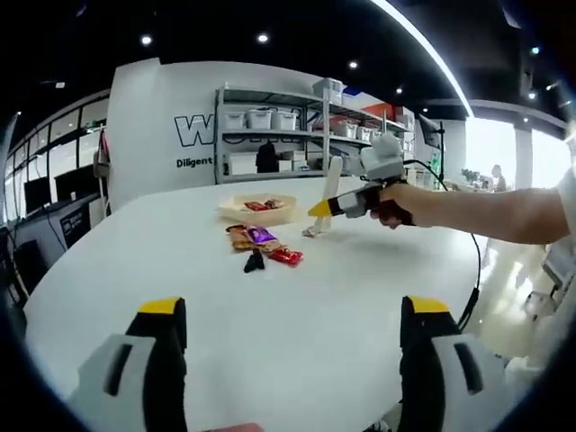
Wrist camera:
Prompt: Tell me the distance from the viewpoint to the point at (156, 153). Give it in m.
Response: ~1.955m.

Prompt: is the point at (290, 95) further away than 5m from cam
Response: No.

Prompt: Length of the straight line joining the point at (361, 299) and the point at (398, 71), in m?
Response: ~4.311m.

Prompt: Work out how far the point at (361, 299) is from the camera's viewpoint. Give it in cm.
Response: ~18.5cm.

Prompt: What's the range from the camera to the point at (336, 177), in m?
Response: ~0.334m.

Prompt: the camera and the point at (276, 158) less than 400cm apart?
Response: Yes.

